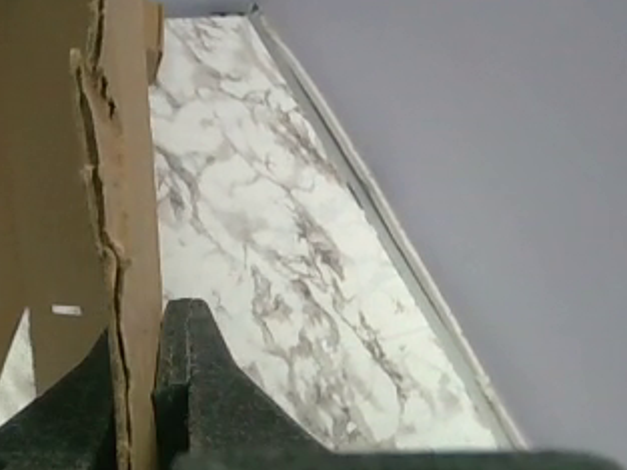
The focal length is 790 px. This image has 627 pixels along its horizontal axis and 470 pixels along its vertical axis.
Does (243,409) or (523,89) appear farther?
(523,89)

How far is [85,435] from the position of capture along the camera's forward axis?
80mm

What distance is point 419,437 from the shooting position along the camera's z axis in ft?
2.553

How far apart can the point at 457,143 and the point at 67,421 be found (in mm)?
799

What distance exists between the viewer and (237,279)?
814mm

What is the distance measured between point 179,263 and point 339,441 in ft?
0.768

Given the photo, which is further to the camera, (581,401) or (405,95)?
(405,95)

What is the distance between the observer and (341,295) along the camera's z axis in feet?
2.793

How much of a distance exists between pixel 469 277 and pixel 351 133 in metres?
0.250

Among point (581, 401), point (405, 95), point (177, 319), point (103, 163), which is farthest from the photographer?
point (405, 95)

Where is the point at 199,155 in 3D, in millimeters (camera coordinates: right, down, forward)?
(-133, -93, 902)

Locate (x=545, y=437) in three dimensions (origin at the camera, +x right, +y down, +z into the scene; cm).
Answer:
(22.3, 19.7, 81.3)

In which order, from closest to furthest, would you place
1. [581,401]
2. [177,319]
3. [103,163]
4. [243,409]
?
[103,163] → [243,409] → [177,319] → [581,401]

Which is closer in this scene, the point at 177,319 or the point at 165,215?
the point at 177,319

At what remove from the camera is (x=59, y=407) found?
3.48 inches

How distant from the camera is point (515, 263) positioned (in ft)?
2.669

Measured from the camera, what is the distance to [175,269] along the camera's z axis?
0.794m

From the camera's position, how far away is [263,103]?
0.996 meters

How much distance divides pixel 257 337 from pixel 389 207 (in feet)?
0.865

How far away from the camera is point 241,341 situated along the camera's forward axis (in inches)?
30.33

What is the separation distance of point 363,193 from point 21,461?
2.936ft

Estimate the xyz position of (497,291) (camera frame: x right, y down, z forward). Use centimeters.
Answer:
(18.4, 5.6, 83.7)

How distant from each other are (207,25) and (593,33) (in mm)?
534
